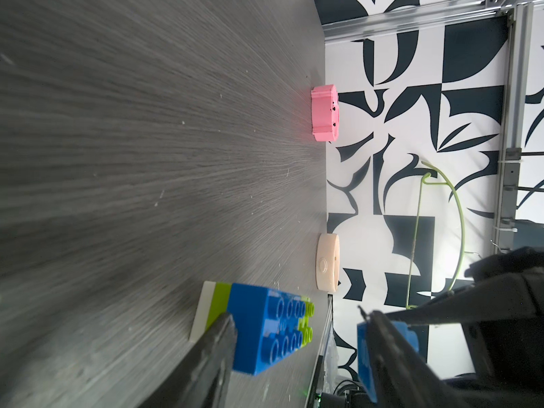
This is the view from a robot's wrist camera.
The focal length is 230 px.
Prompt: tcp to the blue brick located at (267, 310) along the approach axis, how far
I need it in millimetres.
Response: Along the tool axis, the blue brick located at (267, 310) sits beyond the tool tip by 9 mm.

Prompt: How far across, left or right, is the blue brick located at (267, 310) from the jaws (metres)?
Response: The arm's lateral step to align the jaws with the blue brick located at (267, 310) is 0.014 m left.

